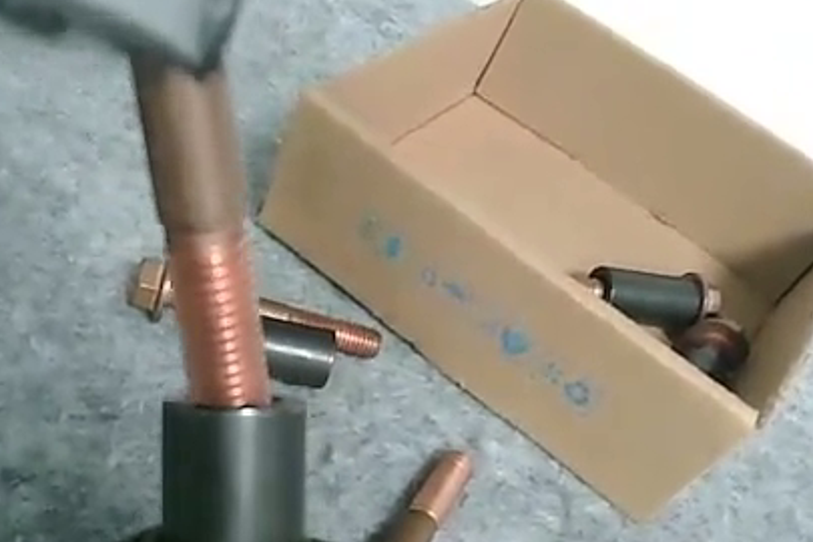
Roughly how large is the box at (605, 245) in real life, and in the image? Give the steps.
True size: about 15.3 cm
Edge pixels: (370, 63), (787, 386)
Apparent size = sqrt((787 - 370)^2 + (386 - 63)^2) = 527 px
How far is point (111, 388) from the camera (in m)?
0.241
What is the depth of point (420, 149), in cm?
34.9
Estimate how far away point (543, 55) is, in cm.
35.7
